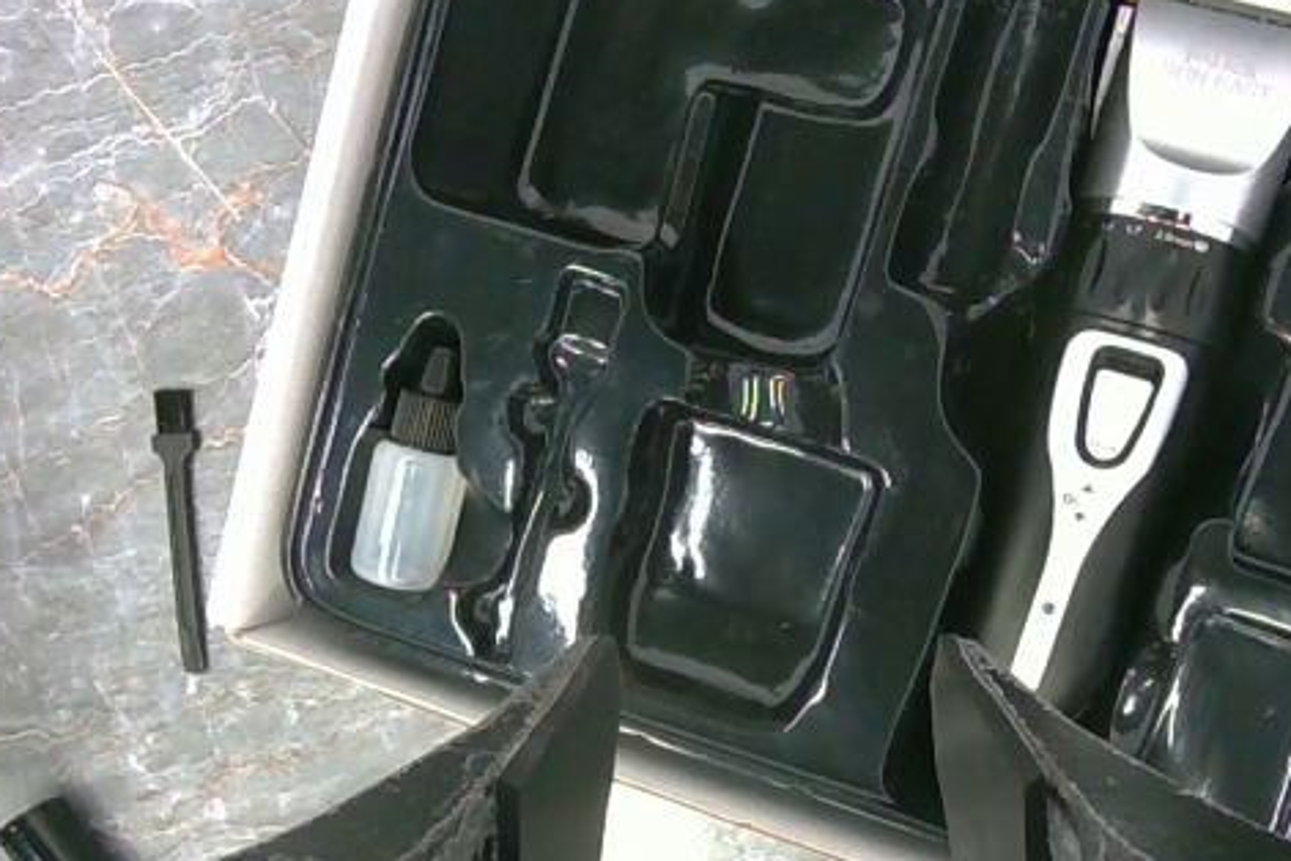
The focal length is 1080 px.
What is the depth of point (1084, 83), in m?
0.21
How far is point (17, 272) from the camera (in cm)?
30.3
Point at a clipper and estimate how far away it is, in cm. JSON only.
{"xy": [1218, 61], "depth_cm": 20.9}
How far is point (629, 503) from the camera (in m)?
0.23
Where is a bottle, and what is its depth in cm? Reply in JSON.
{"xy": [415, 492], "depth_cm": 23.1}
